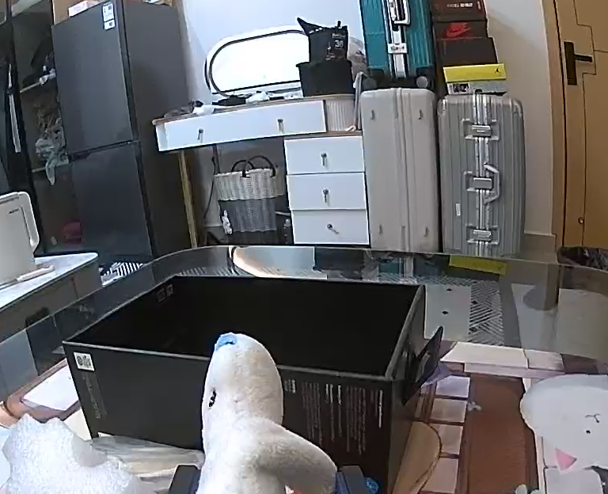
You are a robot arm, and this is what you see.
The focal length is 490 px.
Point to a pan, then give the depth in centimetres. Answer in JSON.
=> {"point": null, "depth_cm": null}
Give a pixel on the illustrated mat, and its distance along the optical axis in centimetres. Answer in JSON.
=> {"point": [594, 472], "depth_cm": 20.8}
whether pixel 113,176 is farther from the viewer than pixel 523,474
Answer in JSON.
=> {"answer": true}
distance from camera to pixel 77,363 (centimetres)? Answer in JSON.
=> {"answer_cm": 23.3}
